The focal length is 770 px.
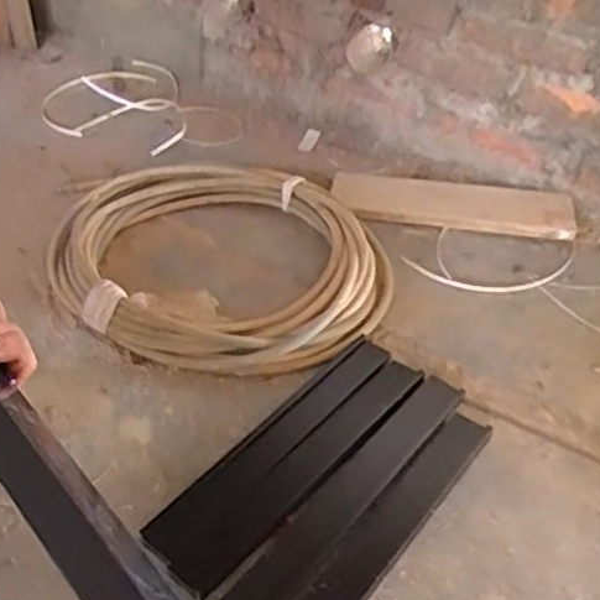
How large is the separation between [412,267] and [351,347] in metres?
0.194

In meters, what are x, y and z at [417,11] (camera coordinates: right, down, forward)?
(0.173, -0.440, 1.226)

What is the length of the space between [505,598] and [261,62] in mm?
1028

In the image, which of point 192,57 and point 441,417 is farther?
point 192,57

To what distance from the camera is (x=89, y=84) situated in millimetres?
1446

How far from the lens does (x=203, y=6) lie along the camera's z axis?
141.9 centimetres

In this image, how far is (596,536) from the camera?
804mm

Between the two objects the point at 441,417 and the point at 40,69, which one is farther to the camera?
the point at 40,69

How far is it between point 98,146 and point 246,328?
0.561 m

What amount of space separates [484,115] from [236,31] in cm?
48.1

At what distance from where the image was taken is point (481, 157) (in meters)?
1.280

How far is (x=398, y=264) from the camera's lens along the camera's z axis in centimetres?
110.5

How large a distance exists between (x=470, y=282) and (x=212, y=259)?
1.199 ft

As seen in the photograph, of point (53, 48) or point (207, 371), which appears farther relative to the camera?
point (53, 48)

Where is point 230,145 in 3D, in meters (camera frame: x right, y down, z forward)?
(-0.125, -0.269, 1.343)

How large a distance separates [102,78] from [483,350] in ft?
3.054

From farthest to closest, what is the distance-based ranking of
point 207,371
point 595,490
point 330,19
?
1. point 330,19
2. point 207,371
3. point 595,490

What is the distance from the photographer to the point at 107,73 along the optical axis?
149.3cm

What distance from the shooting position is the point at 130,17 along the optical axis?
4.953 ft

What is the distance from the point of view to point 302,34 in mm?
1355

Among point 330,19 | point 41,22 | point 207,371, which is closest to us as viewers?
point 207,371

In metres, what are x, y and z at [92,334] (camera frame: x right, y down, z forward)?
(-0.268, 0.044, 0.959)

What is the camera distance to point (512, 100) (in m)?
1.216
